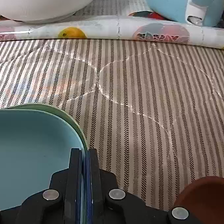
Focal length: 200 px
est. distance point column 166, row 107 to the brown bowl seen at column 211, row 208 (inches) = 4.5
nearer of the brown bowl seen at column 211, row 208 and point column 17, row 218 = point column 17, row 218
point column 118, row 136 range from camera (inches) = 7.6
